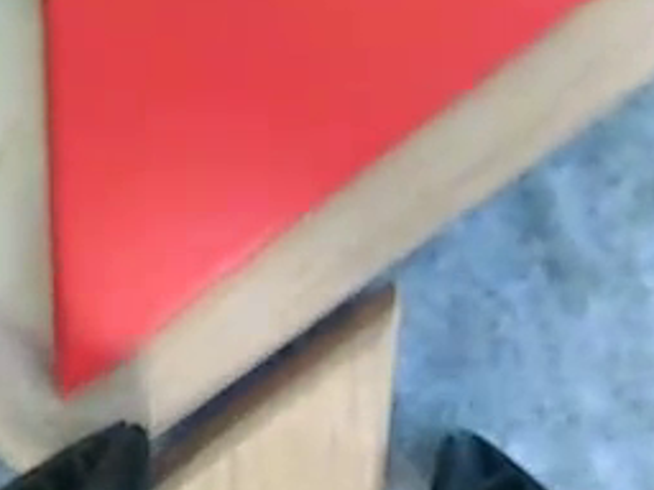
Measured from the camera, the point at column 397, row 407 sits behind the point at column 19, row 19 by 2.3 cm.
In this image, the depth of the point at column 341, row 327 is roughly 11.2 cm.
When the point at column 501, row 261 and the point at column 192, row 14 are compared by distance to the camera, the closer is the point at column 192, row 14.
